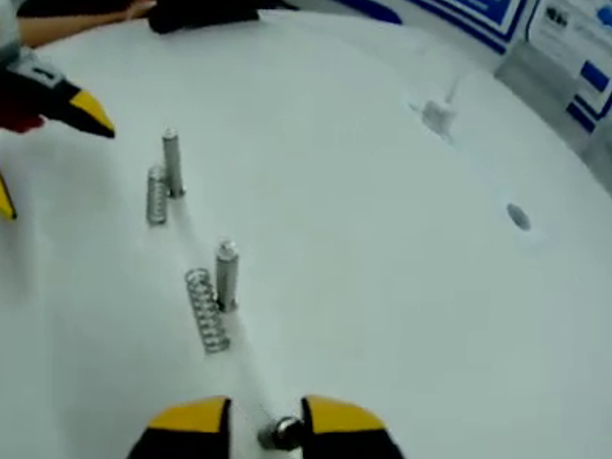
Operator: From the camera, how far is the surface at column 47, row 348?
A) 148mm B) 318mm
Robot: A) 148mm
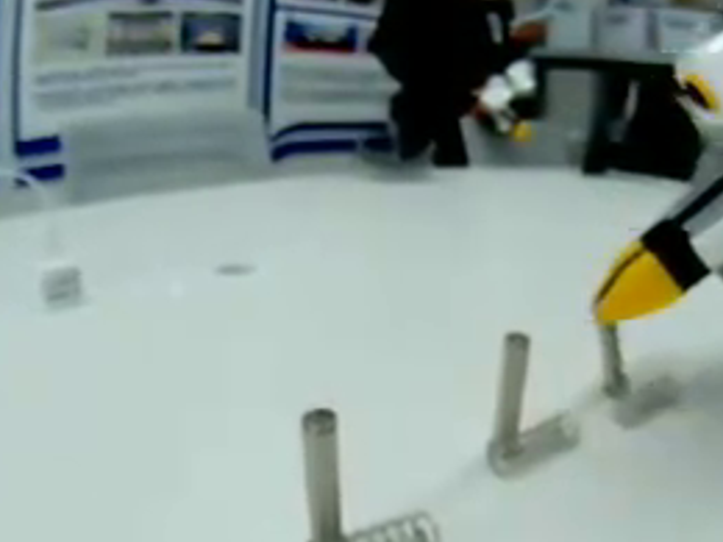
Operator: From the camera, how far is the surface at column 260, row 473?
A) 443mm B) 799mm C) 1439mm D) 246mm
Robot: D) 246mm
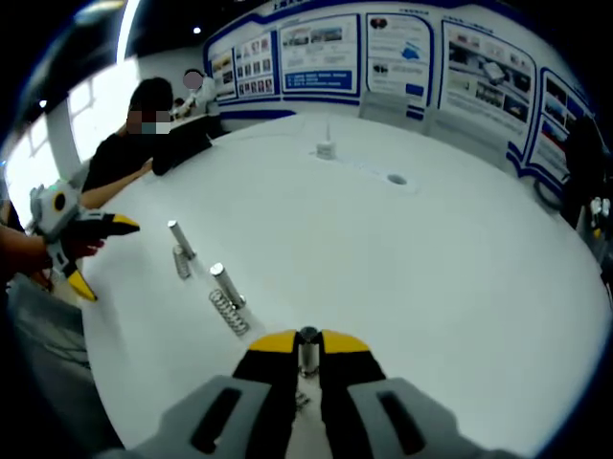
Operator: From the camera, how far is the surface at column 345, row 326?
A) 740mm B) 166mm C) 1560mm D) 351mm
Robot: B) 166mm
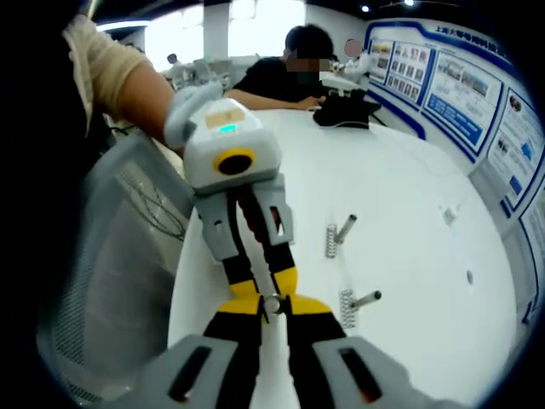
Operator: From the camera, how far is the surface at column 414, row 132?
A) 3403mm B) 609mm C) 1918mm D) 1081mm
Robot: C) 1918mm
